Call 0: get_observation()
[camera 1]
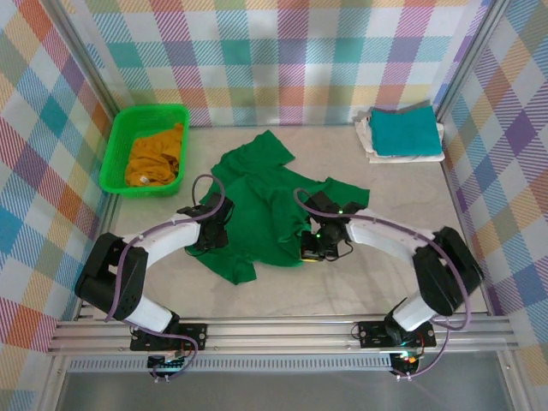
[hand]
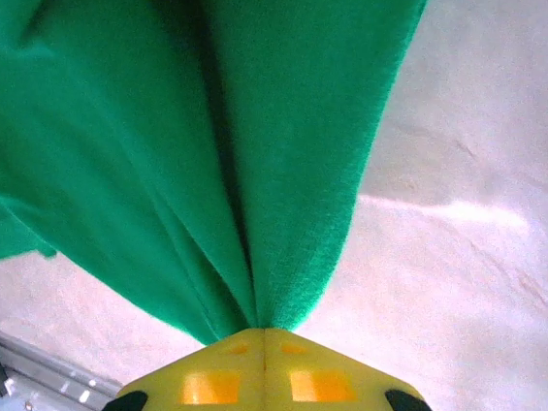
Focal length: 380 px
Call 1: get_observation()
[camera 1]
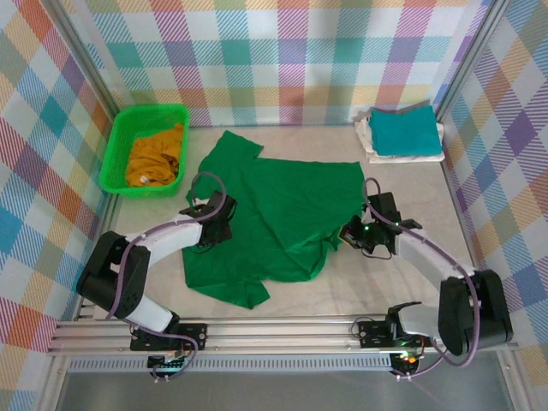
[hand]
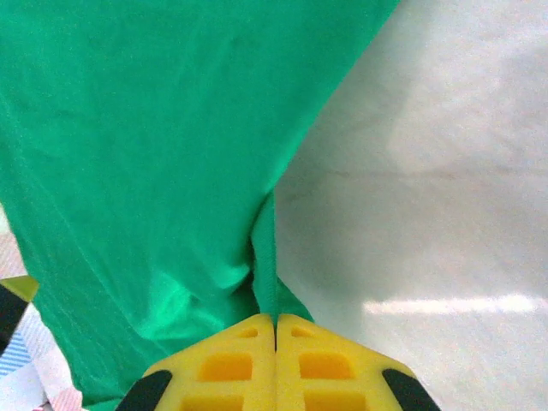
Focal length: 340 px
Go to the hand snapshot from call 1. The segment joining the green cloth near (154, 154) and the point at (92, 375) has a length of 32.6 cm.
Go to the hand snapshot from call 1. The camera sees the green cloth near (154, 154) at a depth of 18.9 cm.
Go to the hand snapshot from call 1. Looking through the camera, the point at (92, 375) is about 38.2 cm away.
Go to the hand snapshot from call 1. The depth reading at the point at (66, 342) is 40.1 cm.
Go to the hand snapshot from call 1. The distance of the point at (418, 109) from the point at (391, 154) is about 1.7 cm.
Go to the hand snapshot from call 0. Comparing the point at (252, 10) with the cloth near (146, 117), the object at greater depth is the cloth near (146, 117).
